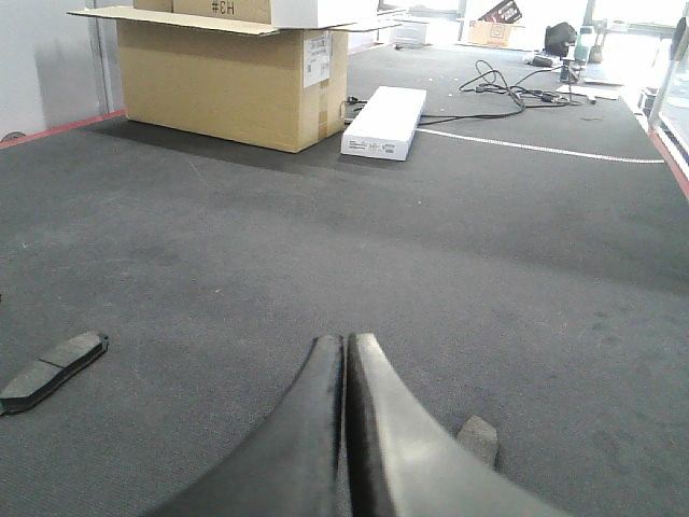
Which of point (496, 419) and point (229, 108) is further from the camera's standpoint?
point (229, 108)

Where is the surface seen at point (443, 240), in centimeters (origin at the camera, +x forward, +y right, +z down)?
(78.4, 14.8, -0.2)

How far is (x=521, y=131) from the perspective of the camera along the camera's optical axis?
1.409m

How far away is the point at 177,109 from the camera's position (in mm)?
1185

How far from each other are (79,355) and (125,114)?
3.128ft

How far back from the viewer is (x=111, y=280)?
2.071 feet

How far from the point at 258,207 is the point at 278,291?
0.838 feet

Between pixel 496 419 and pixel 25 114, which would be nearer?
pixel 496 419

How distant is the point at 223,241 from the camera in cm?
73.5

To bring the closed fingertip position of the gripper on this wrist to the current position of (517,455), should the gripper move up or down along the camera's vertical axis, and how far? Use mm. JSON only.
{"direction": "down", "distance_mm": 142}

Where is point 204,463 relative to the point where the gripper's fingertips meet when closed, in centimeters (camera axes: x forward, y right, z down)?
(28.7, -10.5, 13.9)

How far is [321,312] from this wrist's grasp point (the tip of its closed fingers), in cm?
47.9

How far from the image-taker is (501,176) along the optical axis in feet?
3.493

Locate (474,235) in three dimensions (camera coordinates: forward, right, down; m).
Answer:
(0.810, 0.201, -0.010)

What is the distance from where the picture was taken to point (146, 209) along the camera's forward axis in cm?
81.8

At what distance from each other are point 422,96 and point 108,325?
1135 millimetres

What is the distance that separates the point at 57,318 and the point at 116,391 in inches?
5.65

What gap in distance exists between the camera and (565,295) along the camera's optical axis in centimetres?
66.3

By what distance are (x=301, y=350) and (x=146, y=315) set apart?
6.96 inches

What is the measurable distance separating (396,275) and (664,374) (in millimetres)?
307

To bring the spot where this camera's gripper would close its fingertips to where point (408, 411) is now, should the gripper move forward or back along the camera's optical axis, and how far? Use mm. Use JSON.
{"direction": "back", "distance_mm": 35}

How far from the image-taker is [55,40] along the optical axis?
1.171 meters

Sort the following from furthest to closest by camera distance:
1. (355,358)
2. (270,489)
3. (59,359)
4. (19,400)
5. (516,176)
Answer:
(516,176), (59,359), (19,400), (355,358), (270,489)

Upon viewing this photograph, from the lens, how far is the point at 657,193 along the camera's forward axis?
1.024 m

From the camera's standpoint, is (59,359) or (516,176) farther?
(516,176)

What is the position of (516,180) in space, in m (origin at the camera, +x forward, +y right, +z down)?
(1.050, 0.342, -0.121)

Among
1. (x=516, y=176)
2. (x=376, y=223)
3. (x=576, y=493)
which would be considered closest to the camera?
(x=576, y=493)
